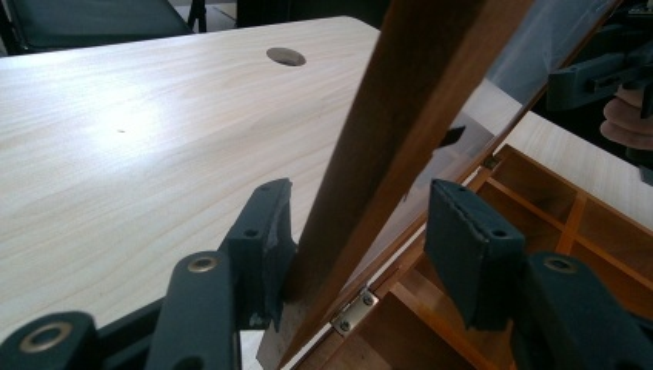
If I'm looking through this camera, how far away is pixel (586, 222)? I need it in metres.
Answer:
about 0.249 metres
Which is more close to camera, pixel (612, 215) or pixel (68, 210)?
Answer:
pixel (68, 210)
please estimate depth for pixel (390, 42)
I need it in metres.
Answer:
about 0.044 metres
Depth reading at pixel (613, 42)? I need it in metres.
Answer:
about 0.233 metres
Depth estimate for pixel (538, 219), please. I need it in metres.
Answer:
about 0.220 metres
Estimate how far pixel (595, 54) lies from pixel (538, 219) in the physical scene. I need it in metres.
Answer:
about 0.130 metres
